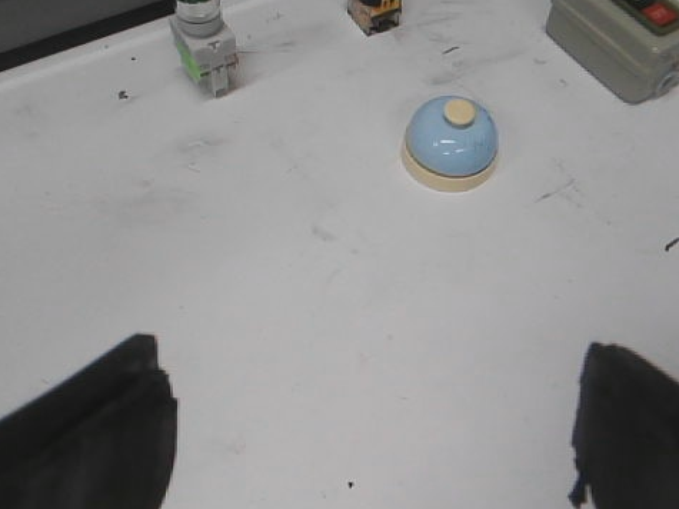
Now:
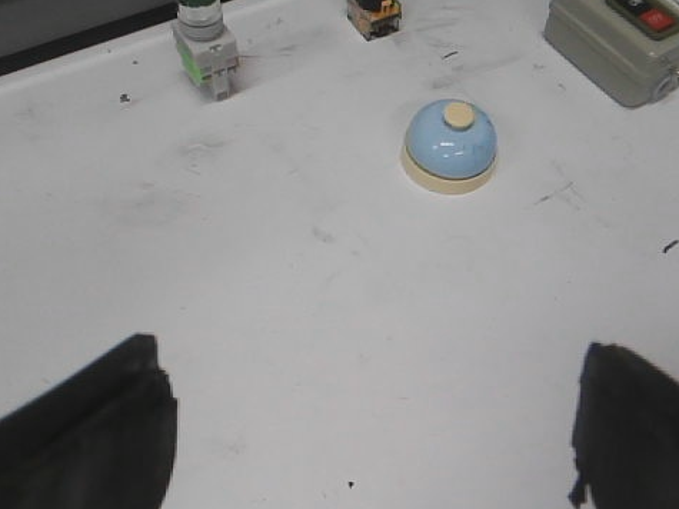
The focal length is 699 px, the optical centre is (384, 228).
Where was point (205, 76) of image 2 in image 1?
[203, 73]
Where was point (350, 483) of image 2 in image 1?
[350, 484]
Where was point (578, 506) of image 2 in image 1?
[578, 507]
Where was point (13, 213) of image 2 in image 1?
[11, 212]
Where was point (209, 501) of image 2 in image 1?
[209, 502]
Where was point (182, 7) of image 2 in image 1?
[179, 3]
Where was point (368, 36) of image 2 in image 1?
[368, 31]
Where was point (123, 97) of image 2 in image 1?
[121, 94]
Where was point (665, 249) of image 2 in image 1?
[667, 247]
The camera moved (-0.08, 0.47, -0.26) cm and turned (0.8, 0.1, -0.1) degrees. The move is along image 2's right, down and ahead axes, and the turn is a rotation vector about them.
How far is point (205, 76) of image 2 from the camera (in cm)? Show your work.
Same point in image 1: (203, 73)
Lens distortion: small
Without the rotation = (203, 73) rotated by (-0.8, -0.1, 0.1) degrees = (203, 83)
Parallax in y = 83 − 76 = 7 px, too small to triangulate
Depth by eye ≈ 45.8 cm
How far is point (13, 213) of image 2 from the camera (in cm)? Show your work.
Same point in image 1: (11, 212)
Lens distortion: small
Without the rotation = (11, 212) rotated by (-0.8, -0.1, 0.1) degrees = (10, 221)
Parallax in y = 221 − 213 = 8 px, too small to triangulate
Depth by eye ≈ 41.9 cm
